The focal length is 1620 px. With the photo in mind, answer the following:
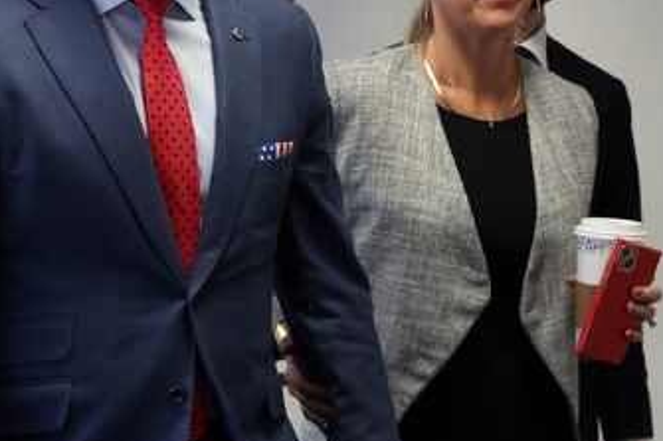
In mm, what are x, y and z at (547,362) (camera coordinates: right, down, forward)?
(301, 200, 2323)

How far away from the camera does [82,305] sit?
70.6 inches

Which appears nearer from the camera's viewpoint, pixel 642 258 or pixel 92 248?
pixel 92 248

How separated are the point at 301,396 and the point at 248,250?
334mm

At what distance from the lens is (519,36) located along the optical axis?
283 centimetres

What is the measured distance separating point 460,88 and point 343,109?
19 cm

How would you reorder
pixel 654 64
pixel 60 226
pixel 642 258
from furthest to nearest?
1. pixel 654 64
2. pixel 642 258
3. pixel 60 226

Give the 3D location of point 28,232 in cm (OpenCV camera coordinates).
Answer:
(-34, 1, 179)

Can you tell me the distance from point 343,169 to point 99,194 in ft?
2.13

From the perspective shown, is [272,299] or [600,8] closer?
[272,299]

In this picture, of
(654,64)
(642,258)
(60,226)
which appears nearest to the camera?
(60,226)

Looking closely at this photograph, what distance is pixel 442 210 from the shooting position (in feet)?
7.58

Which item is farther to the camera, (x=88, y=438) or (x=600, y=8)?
(x=600, y=8)

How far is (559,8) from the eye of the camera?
4.47m

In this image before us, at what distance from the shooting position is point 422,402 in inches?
91.4

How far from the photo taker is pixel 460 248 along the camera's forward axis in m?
2.30

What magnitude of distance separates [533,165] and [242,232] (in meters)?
0.65

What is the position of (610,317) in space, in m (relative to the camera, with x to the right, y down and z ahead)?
(0.37, 0.13, 2.24)

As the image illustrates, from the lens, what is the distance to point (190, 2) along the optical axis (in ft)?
6.40

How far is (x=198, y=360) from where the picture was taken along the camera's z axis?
6.08ft

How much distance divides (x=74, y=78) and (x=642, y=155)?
2576mm

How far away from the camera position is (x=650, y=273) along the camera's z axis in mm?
2244

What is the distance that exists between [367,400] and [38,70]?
1.90 feet
